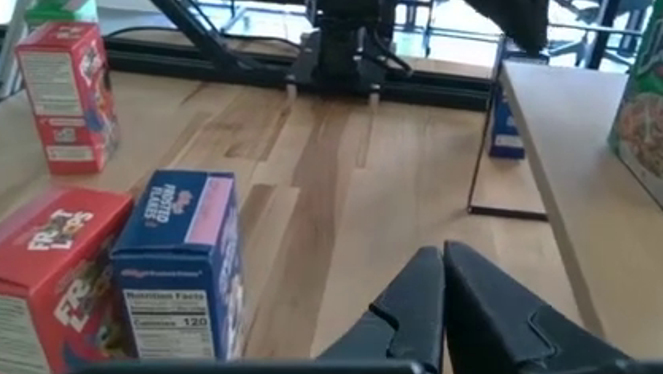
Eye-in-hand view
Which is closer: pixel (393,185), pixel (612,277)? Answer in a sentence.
Pixel (612,277) sits closer.
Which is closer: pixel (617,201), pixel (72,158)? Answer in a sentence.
Pixel (617,201) sits closer.
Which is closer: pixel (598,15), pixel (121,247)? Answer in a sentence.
Pixel (121,247) sits closer.
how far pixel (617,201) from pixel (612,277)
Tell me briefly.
approx 6.0cm
